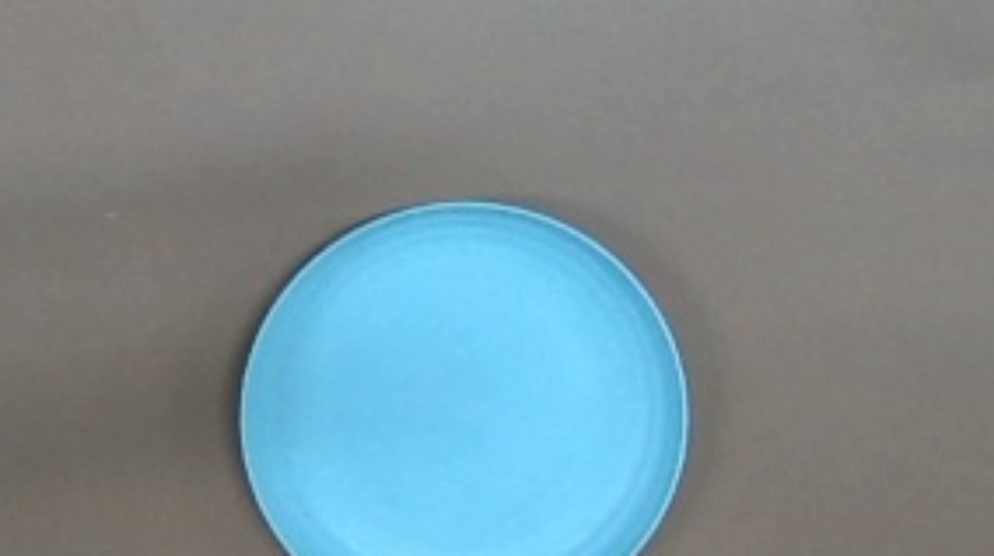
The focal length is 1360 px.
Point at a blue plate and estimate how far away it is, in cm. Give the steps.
Location: (467, 400)
Endpoints: (243, 417), (687, 417)
Apparent span = 687 - 243 = 444 px
True span ≈ 20.1 cm
Distance from the camera = focal length · true span / apparent span = 1360 · 20.1 / 444 = 61.6 cm
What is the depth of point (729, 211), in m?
0.612
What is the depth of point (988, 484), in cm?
62.8
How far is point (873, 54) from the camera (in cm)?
60.2
